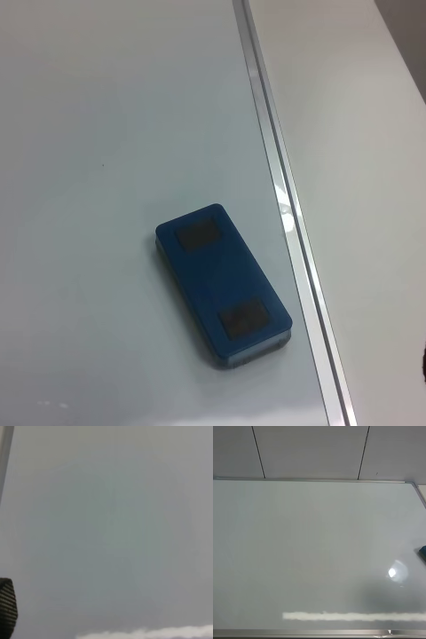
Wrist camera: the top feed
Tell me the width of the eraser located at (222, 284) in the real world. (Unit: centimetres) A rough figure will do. Roughly 6 cm
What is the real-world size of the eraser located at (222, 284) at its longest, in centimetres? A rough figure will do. Roughly 11 cm
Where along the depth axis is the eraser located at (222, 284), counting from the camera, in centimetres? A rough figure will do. Roughly 36 cm
